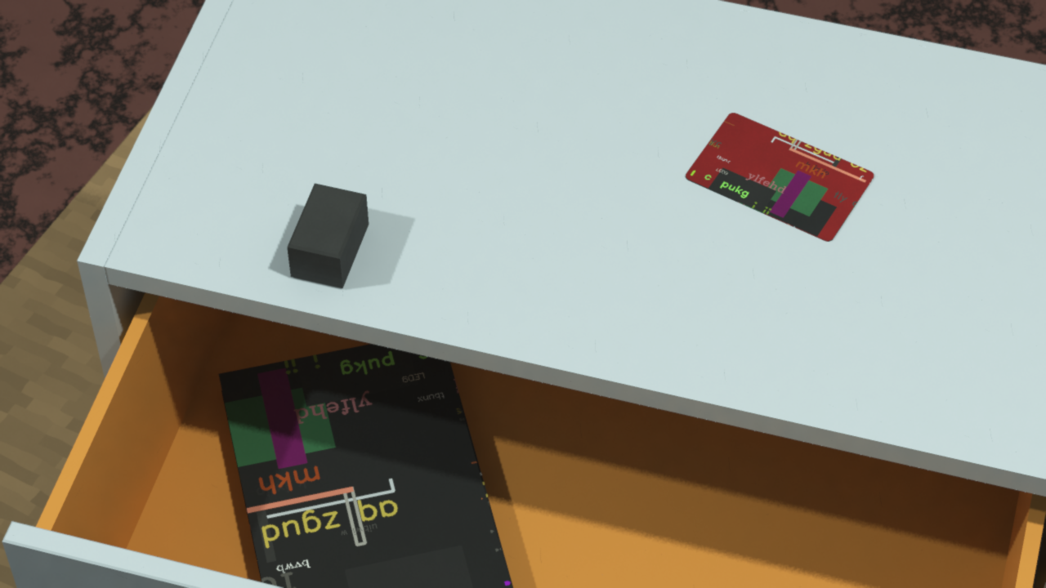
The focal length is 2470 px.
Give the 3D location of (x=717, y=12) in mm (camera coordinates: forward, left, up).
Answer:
(1370, -108, 156)

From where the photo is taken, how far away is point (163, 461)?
137.6 cm

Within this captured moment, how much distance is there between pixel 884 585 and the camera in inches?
52.37

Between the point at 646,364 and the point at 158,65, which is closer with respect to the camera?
the point at 646,364

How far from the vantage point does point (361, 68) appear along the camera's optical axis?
1345 millimetres

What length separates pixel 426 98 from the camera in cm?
133.2

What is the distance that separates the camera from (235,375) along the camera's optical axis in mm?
1393

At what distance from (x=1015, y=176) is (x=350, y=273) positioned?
1.157 feet

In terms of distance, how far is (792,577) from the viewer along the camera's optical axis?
4.373ft

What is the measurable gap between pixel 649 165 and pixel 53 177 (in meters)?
1.68

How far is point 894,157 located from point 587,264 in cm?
17.8

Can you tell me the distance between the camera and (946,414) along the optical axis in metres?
1.21

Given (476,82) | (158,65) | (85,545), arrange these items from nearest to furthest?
(85,545)
(476,82)
(158,65)

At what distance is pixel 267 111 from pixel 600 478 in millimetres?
273

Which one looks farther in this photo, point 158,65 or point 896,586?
point 158,65

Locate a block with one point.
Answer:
(328, 235)

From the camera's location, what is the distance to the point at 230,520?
1355 mm

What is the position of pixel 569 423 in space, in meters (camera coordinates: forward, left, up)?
(1.394, -0.027, -0.073)
